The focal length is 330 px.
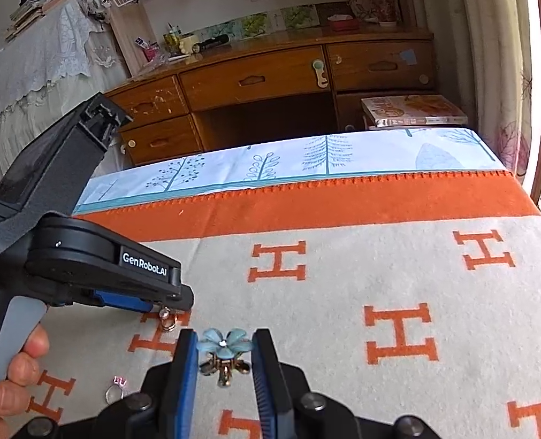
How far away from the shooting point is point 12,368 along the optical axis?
0.329ft

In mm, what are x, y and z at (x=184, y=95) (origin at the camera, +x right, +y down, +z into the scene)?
(-287, -438, 1061)

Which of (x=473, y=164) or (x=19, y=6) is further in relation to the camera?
(x=19, y=6)

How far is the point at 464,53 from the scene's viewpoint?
66.3cm

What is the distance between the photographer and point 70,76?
3.528 feet

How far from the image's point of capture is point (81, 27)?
103.9 centimetres

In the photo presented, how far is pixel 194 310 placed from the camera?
9.46 inches

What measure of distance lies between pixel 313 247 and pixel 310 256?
10 millimetres

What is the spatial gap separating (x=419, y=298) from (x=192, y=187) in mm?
299

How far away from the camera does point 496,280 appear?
19.9 centimetres

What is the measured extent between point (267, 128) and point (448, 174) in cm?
107.9

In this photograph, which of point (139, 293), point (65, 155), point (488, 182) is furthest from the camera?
point (488, 182)

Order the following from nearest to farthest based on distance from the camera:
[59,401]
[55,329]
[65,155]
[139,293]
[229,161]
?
[65,155], [139,293], [59,401], [55,329], [229,161]

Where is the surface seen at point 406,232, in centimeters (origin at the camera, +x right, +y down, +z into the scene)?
(11.5, 0.9, 26.1)

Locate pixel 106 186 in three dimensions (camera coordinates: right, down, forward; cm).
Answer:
(-26.7, -6.0, 49.0)

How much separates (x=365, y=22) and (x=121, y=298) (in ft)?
4.27

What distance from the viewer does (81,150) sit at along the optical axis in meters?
0.14

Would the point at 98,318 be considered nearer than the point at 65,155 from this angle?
No

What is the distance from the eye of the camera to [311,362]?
0.19 m

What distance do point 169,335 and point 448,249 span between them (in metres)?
0.23

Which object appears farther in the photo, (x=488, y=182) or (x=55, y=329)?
(x=488, y=182)

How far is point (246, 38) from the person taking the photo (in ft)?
4.49

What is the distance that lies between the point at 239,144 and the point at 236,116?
125mm
